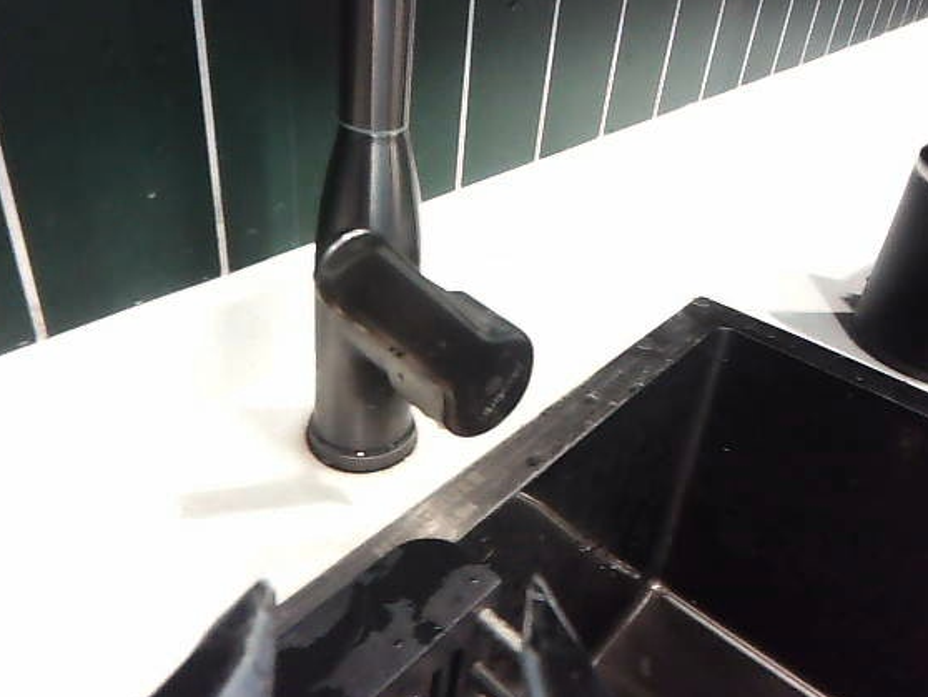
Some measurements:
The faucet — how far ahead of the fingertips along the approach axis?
~12.4 centimeters.
